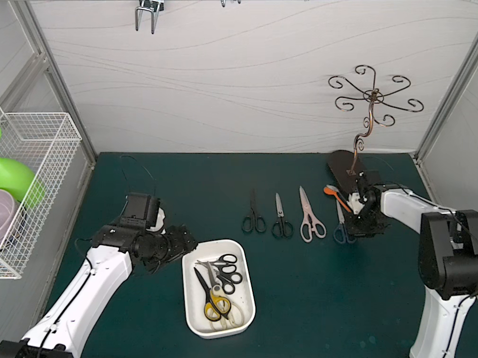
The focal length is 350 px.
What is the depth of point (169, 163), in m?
1.227
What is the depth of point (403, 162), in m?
1.226
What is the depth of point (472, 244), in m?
0.563
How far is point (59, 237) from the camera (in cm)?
105.7
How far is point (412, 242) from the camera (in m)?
1.024
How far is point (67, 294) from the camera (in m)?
0.483
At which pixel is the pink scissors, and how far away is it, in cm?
(312, 226), 104.5 cm
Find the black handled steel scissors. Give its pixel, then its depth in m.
(283, 228), 1.033 m
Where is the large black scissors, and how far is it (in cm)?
(255, 222), 106.1 cm
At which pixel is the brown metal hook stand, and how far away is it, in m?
(349, 168), 1.162 m
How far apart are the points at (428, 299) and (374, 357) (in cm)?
31.4
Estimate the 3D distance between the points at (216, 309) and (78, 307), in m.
0.448
